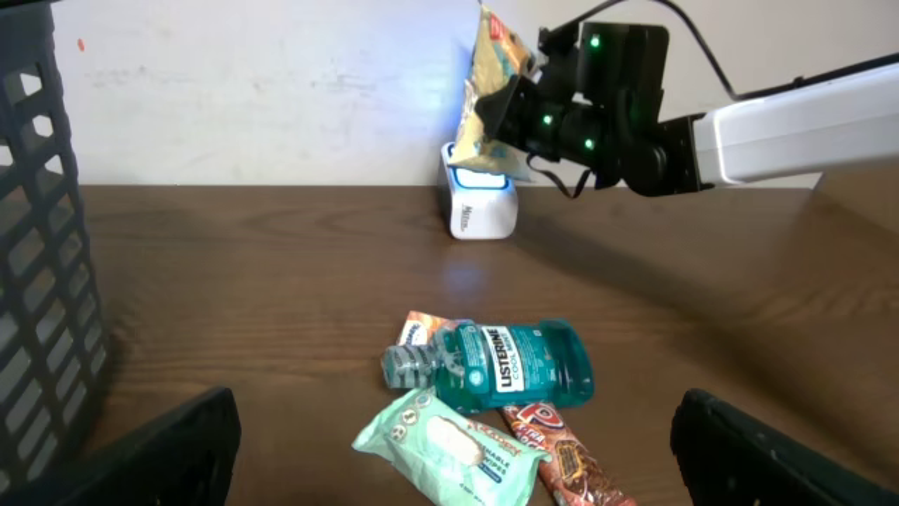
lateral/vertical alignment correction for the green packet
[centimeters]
1.0 centimeters right and 19.2 centimeters down.
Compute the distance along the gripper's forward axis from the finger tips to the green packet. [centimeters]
14.3 centimeters.
